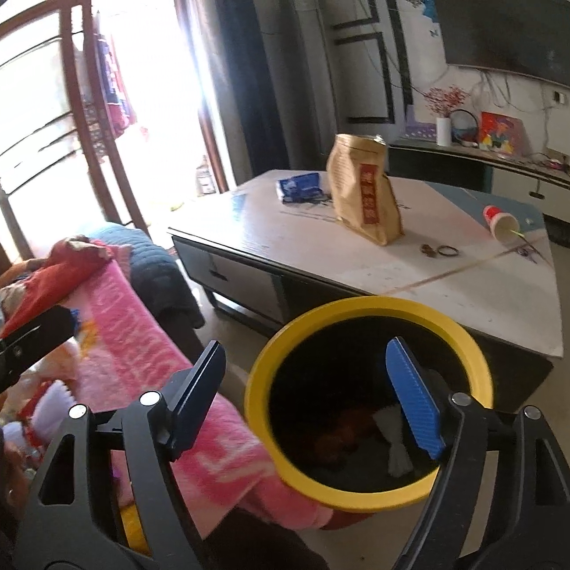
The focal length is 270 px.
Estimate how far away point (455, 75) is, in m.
1.250
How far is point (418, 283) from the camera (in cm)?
49.9
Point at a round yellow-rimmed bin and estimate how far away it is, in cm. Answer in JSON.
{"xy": [357, 307], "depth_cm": 36.3}
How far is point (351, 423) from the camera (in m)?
0.429
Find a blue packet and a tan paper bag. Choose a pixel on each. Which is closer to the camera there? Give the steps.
Blue packet: pixel (303, 187), depth ≈ 93.5 cm
Tan paper bag: pixel (362, 190), depth ≈ 56.9 cm
Comparison: 56.9 < 93.5
Closer to the camera: tan paper bag
